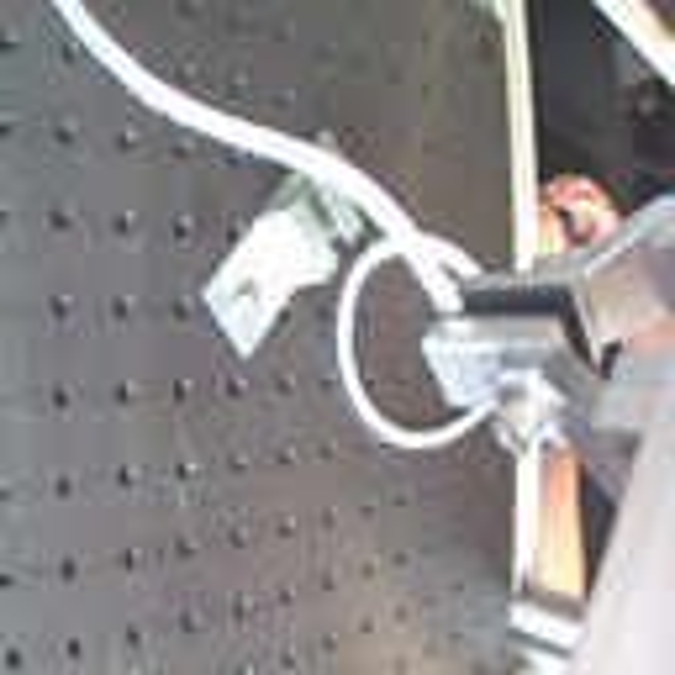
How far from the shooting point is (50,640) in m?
0.181

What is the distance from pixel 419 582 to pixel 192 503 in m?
0.143

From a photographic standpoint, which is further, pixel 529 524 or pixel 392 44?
pixel 529 524

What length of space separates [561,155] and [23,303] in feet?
2.272

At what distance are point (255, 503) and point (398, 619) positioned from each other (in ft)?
0.350

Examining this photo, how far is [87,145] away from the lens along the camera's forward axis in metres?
0.193

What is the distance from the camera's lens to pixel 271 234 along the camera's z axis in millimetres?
233

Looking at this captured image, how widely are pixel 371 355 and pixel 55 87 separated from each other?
17.2 cm

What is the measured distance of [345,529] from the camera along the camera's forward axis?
0.268m

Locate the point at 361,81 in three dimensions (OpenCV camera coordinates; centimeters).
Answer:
(1.4, -10.0, 27.6)

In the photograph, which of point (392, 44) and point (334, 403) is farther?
point (392, 44)

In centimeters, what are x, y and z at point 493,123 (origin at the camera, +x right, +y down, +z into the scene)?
(10.4, -10.7, 34.8)

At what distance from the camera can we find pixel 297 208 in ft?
0.717

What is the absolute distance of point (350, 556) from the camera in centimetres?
27.0

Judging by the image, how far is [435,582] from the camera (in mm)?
310

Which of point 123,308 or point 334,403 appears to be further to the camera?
point 334,403

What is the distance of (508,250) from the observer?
355 millimetres

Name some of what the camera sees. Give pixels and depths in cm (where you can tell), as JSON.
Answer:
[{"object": "cable", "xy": [345, 329]}, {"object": "small metal fixture", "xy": [276, 250], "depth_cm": 23.7}]
